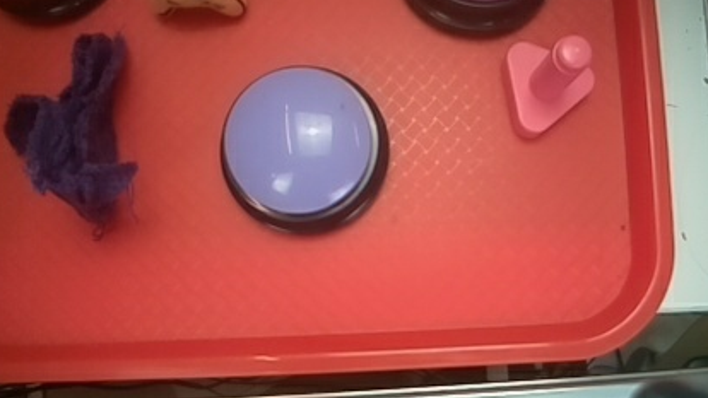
- Measured side to side, is the purple button at [306, 146] larger than 20 cm?
= no
- What is the depth value of the purple button at [306, 146]? [cm] Number only.
= 27.1
- depth of the rag at [72, 135]
[cm] Number only.
= 25.4
